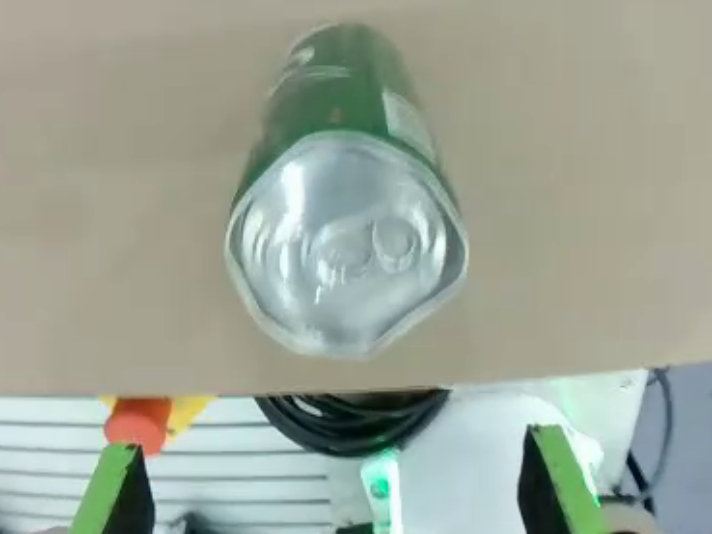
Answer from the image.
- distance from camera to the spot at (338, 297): 14.9 cm
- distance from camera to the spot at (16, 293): 32.0 cm
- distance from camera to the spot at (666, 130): 27.3 cm
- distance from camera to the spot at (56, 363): 34.3 cm
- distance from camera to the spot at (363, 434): 43.8 cm
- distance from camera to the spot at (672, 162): 28.0 cm
